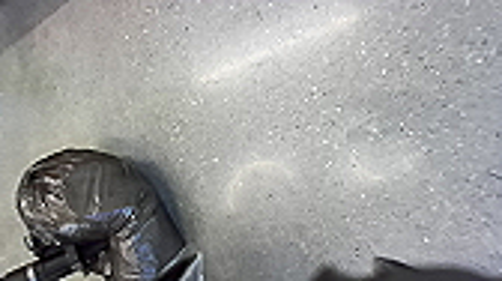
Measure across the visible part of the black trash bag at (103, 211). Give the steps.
Actual size ≈ 16.8 cm
Endpoints: (88, 243), (128, 163)
Size in pixels = √((128 − 88)² + (243 − 163)²) = 89 px
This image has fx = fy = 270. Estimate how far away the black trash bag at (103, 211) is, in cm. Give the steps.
Depth = focal length × actual size / size in pixels = 270 × 16.8 / 89 = 51.0 cm
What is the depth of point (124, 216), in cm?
52.1
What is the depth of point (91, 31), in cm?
69.2
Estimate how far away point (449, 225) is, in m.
0.38
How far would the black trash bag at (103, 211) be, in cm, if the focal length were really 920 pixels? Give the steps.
Depth = focal length × actual size / size in pixels = 920 × 16.8 / 89 = 173.7 cm
